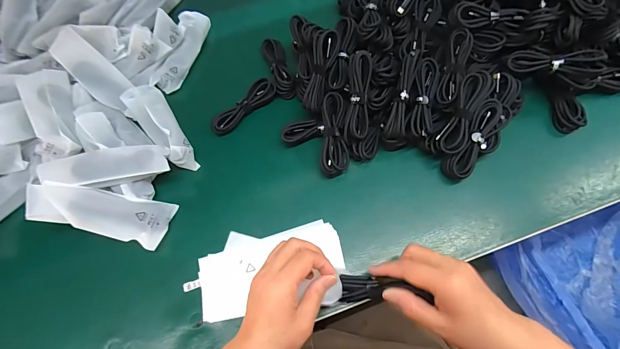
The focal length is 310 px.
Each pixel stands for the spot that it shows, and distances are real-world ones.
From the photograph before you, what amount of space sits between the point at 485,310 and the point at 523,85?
1.182 feet

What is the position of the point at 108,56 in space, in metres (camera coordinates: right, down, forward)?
(-0.295, -0.173, 0.453)

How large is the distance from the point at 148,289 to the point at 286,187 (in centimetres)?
20.5

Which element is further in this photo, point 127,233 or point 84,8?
point 84,8

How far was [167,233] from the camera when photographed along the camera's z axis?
1.275ft

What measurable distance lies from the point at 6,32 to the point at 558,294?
1.279 m

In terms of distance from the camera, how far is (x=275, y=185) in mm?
423

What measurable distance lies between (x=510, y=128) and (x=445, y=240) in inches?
7.62

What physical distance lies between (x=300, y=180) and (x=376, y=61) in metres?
0.199

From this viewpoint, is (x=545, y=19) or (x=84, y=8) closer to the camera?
(x=545, y=19)

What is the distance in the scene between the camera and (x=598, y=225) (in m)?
1.095

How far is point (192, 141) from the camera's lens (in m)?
0.451

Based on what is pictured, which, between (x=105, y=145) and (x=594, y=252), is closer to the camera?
(x=105, y=145)

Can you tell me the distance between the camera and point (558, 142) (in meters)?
0.424

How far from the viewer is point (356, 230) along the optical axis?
0.388 m

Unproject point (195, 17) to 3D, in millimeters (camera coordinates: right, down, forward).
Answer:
(-188, -256, 506)

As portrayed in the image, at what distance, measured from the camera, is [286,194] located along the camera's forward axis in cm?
41.6

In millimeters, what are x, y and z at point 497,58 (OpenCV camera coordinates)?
(263, -163, 433)

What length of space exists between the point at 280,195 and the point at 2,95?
0.409 metres

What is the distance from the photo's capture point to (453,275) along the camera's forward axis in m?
0.278

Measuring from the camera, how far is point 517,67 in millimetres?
414

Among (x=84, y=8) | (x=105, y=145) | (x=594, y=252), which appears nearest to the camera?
(x=105, y=145)

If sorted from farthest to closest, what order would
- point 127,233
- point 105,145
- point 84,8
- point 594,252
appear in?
point 594,252 → point 84,8 → point 105,145 → point 127,233
